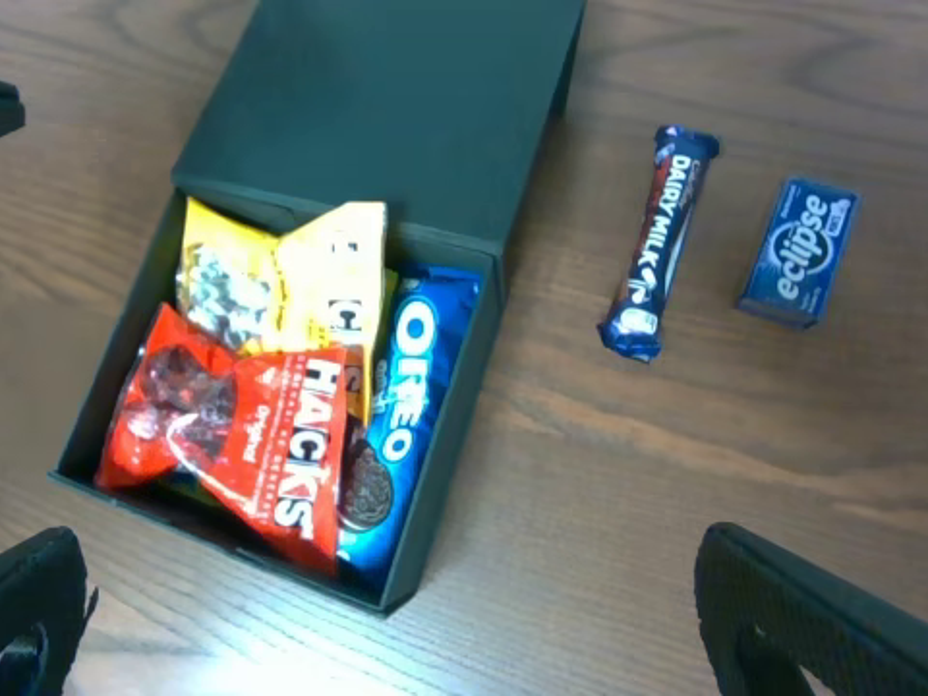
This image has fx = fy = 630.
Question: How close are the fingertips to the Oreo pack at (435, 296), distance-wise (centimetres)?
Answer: about 25.2 cm

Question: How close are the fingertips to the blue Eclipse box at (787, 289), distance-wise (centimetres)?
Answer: about 33.0 cm

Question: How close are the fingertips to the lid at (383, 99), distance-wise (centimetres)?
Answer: about 31.1 cm

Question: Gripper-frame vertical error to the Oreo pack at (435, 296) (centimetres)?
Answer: 4.5 cm down

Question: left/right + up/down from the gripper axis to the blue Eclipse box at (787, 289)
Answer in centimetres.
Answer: 21.6 cm to the right and 4.0 cm down

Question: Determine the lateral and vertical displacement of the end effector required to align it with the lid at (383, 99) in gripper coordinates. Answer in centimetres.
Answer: 0.1 cm to the left and 5.0 cm up

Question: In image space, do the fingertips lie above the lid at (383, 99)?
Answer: no

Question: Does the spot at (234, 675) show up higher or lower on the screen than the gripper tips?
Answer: lower

